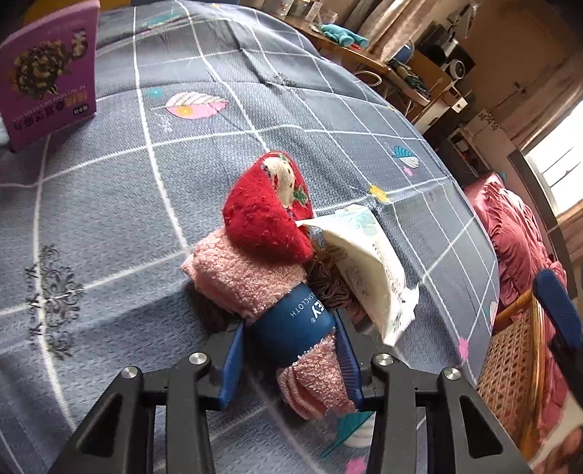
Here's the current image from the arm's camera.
farther from camera: the point at 180,65 or the grey checked bedspread near 100,221? Answer in a sentence. Answer: Comparing the grey checked bedspread near 100,221 and the point at 180,65, the more distant object is the point at 180,65.
How far into the scene is the point at 308,296, counting from the camera? Answer in a sentence. Answer: The range from the camera to the point at 308,296 is 112 millimetres.
So how far away from us is the white wipes packet near 369,275 in this picture? Answer in a sentence. Answer: The camera sees the white wipes packet near 369,275 at a depth of 130 millimetres.
Tell me if the rolled pink fluffy cloth near 242,275 is nearer to the camera than 250 millimetres. (Y/N) Answer: Y
Tell me: the point at 481,246 or the point at 364,419, which is nearer the camera? Answer in a sentence. Answer: Depth-wise, of the point at 481,246 and the point at 364,419, the nearer is the point at 364,419.
I'm trying to tell which is farther from the camera, the point at 100,264 or the point at 270,61. Answer in a sentence. Answer: Looking at the point at 100,264 and the point at 270,61, the one further back is the point at 270,61.
Is the point at 145,90 less than 88 millimetres away from where the picture was taken? (Y/N) Answer: N
